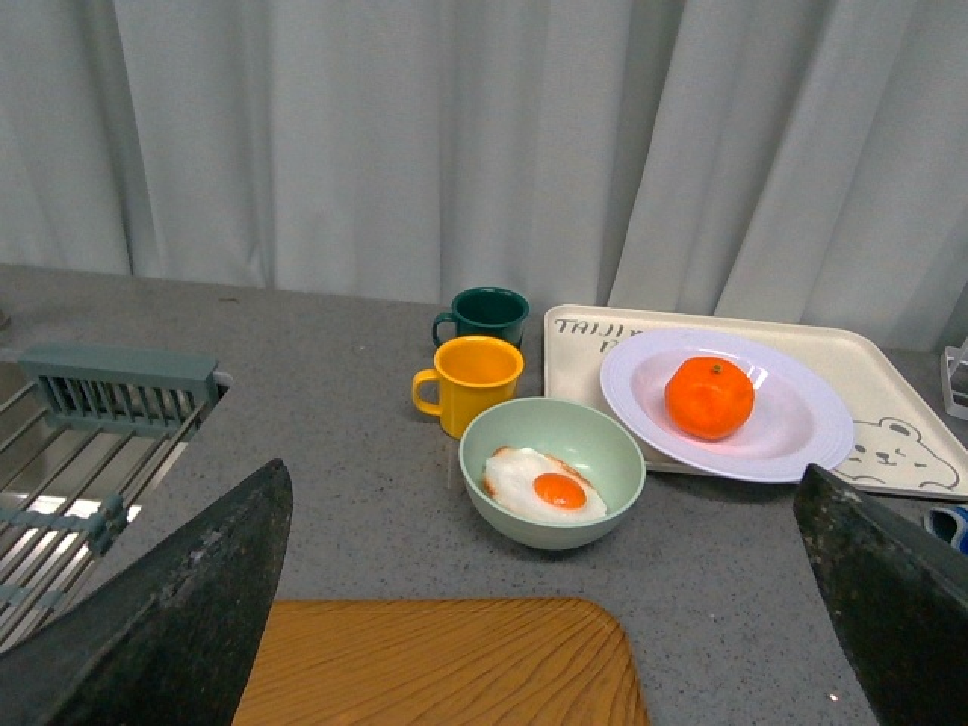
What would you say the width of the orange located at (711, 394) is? 7.2 centimetres
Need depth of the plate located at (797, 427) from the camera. 56.4 centimetres
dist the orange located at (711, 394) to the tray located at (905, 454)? 20.8 centimetres
